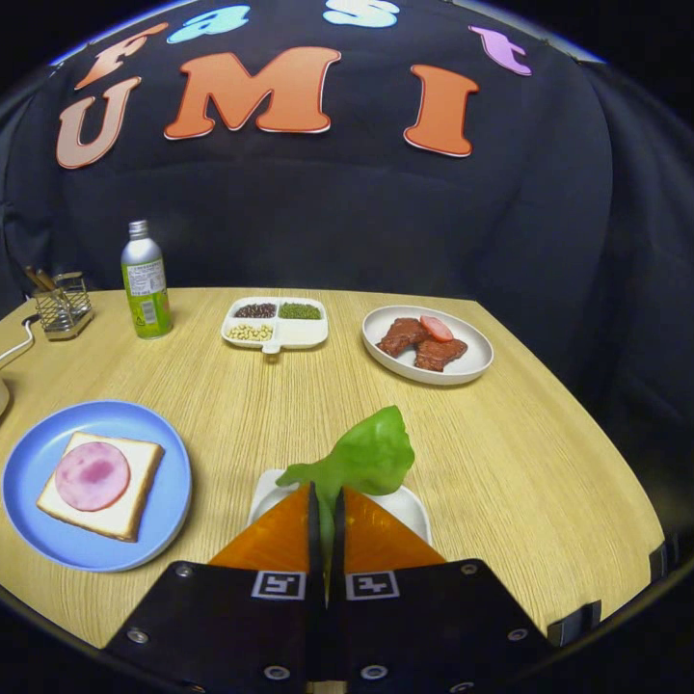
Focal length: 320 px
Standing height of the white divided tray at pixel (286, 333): 19 mm
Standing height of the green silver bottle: 197 mm
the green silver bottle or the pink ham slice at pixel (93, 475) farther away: The green silver bottle
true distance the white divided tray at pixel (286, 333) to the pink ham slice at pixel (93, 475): 337 mm
